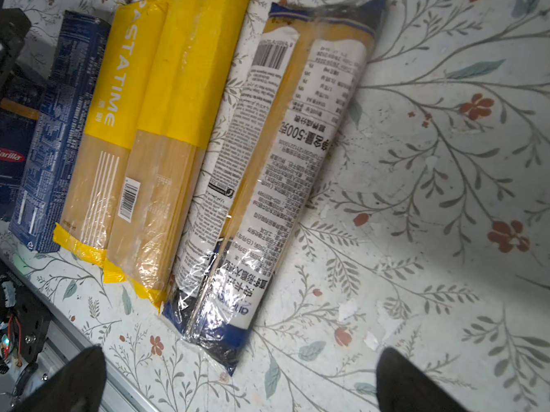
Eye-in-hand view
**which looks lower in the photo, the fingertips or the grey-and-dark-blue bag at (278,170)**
The fingertips.

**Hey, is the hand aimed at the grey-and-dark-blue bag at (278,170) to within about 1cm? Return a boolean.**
False

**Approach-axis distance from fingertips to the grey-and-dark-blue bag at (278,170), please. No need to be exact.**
13cm.

